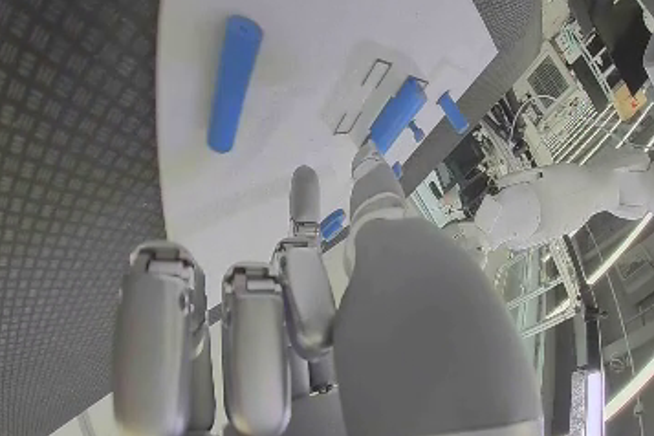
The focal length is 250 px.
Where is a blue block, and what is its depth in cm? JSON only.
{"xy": [242, 39], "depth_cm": 7.0}
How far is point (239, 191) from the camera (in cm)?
16.4
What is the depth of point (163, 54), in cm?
6.3
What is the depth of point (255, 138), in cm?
13.5
